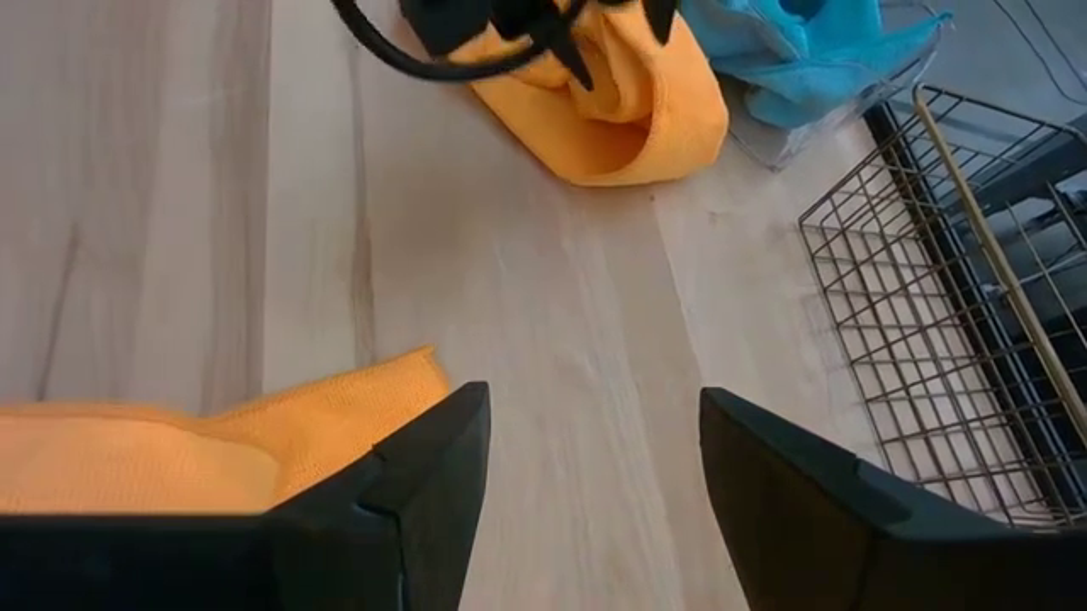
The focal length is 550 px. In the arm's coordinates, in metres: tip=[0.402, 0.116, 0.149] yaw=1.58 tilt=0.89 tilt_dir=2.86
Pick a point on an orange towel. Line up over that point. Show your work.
Orange towel: pixel (95, 459)
Spot straight below the gripper: (450, 505)
Offset right in the image: about -0.114 m
Offset up in the image: about -0.001 m
Image right, in the arm's axes = (cos(yaw), sin(yaw)) = (cos(1.58), sin(1.58)) = (-0.009, 1.000)
Image up, in the arm's axes = (-sin(yaw), cos(yaw)) = (-1.000, -0.009)
Move = offset right * image right + offset up * image up = -0.114 * (-0.009, 1.000) + (-0.001) * (-1.000, -0.009) = (0.002, -0.114) m
New position = tip + move = (0.402, 0.116) + (0.002, -0.114) = (0.404, 0.002) m
Length of the move = sqrt(0.002^2 + (-0.114)^2) = 0.114 m
Already lined up (within 0.02 m)? 0.114 >= 0.02, so no
